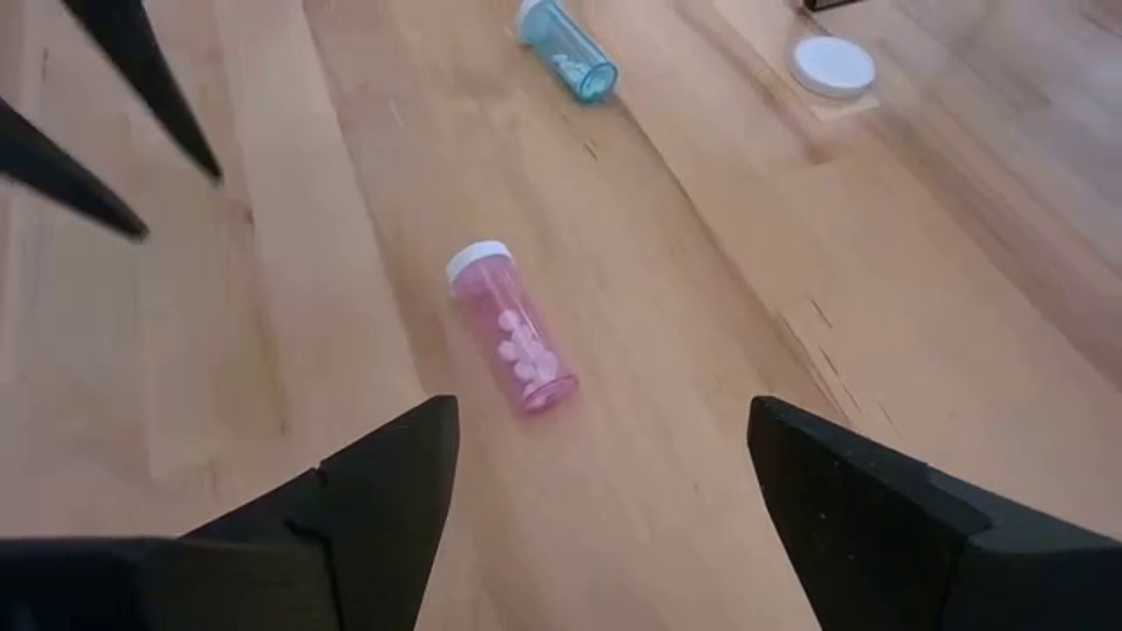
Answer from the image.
Suppose the white cap near (x=835, y=67) stays put and the pink vial is blown away from it. Would the pink vial drift to the right in the photo?
Answer: no
Which side of the white cap near (x=835, y=67), left or right, should a spoon go if it must sit between the white cap near (x=835, y=67) and the pink vial in the picture?
Answer: left
Imagine walking toward the camera from a point far beyond both objects along its line of sight. Which would you reach second, the white cap near (x=835, y=67) or the pink vial?
Answer: the pink vial
In OpenGL-style texture coordinates with v = 0 at the bottom of the image, which has the smaller v, the white cap near (x=835, y=67) or the pink vial?
Answer: the pink vial
